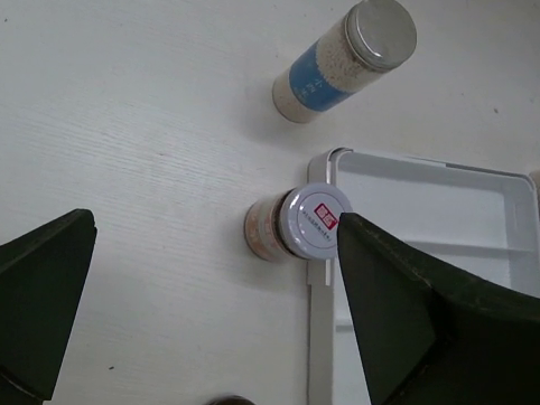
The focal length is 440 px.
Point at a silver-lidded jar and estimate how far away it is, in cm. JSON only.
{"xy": [370, 41], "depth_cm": 32.8}
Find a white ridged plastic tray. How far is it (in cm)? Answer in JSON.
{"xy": [473, 217], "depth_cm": 50.8}
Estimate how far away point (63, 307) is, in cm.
12.5
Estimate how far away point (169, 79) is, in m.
0.430
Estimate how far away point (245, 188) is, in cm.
43.2
